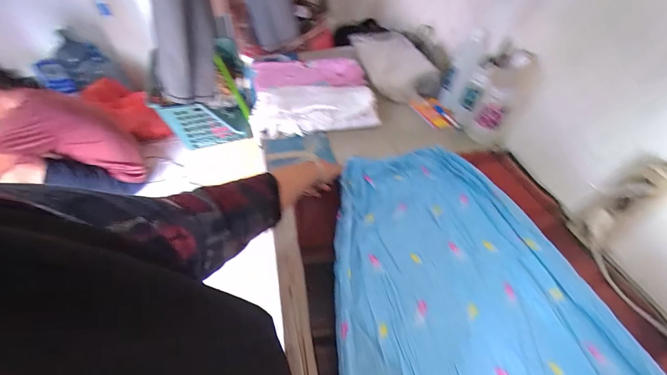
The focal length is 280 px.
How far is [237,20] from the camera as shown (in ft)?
4.362

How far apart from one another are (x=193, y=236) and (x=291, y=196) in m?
0.263

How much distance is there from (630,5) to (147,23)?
216.6 cm

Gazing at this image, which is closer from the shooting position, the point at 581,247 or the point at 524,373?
the point at 524,373

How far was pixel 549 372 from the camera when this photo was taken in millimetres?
429

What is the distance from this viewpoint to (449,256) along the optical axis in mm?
554

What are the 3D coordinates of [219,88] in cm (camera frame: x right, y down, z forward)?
(-52.1, -45.2, 128.1)

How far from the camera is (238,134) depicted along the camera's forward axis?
1.300m

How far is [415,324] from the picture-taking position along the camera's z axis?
464mm

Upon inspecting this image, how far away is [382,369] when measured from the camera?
422 millimetres

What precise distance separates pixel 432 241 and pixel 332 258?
8.43 inches

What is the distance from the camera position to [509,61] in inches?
25.45

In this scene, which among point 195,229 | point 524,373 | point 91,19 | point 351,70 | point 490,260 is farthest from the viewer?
point 91,19

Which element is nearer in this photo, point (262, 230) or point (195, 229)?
point (195, 229)

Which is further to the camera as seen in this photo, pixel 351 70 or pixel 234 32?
pixel 234 32

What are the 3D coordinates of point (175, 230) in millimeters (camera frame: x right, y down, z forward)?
(-159, 43, 282)

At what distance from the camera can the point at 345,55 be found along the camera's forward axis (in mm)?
1193

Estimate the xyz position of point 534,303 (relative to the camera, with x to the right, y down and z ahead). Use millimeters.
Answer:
(357, 206, 496)

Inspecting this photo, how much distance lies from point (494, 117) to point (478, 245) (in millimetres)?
394

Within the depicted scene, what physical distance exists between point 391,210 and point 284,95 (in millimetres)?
473

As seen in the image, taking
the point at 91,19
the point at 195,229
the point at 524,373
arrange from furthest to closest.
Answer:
the point at 91,19, the point at 524,373, the point at 195,229

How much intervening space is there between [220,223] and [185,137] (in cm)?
110.4

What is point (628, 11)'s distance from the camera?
116.7 cm
